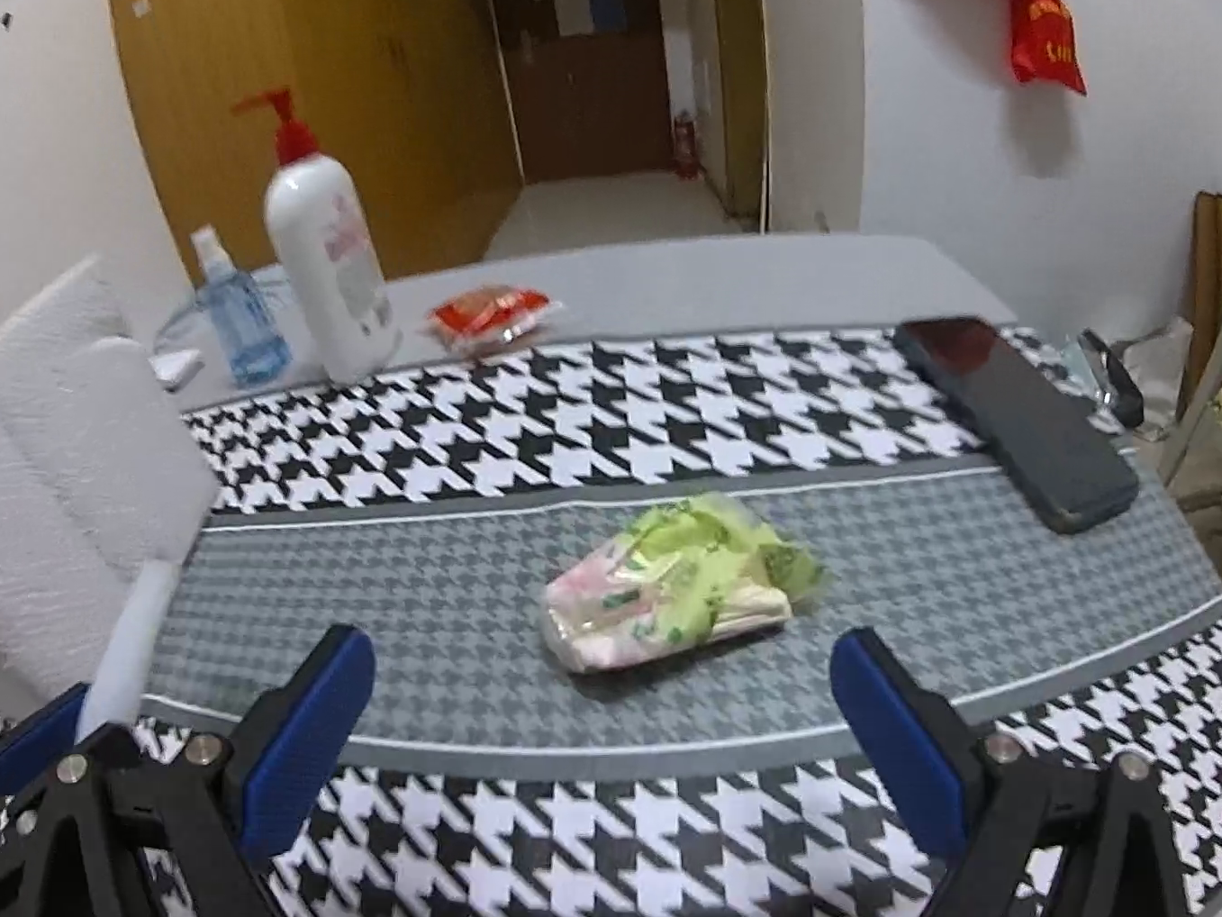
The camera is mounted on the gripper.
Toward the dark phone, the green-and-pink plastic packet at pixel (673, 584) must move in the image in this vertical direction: up.
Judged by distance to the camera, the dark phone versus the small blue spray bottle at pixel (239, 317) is closer.
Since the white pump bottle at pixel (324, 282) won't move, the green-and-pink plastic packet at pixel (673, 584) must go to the left in the image to meet it.
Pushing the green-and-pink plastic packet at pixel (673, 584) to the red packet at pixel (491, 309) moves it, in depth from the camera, farther
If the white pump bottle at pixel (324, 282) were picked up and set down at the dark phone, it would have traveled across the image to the right.
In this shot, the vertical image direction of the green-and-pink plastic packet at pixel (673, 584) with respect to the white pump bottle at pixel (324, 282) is down.
